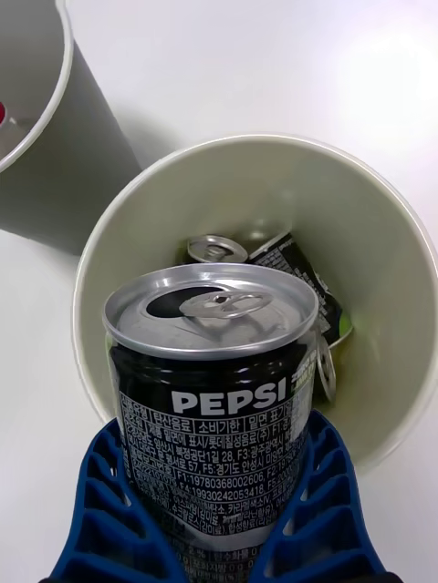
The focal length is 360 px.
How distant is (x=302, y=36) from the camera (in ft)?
1.573

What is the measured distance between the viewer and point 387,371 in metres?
0.225

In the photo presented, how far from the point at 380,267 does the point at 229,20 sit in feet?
1.515

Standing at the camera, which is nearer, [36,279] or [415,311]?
[415,311]

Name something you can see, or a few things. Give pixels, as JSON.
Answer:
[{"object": "can", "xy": [215, 402]}]

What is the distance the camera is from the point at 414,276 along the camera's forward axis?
0.661 ft

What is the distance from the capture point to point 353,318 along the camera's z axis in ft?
1.009

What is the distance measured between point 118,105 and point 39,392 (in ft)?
1.335

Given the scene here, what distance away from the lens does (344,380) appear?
288 millimetres

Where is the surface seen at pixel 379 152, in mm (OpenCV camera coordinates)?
(201, -174, 436)

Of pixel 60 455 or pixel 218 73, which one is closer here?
pixel 60 455

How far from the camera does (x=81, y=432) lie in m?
0.428

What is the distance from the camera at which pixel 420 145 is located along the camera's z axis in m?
0.430

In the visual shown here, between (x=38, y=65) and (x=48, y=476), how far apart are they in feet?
1.436

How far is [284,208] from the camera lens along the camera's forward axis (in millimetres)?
285

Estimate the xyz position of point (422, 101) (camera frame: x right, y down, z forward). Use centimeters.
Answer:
(25.6, -23.9, 43.9)

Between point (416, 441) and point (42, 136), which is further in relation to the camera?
point (416, 441)

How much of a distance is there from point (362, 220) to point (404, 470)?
29.4 centimetres
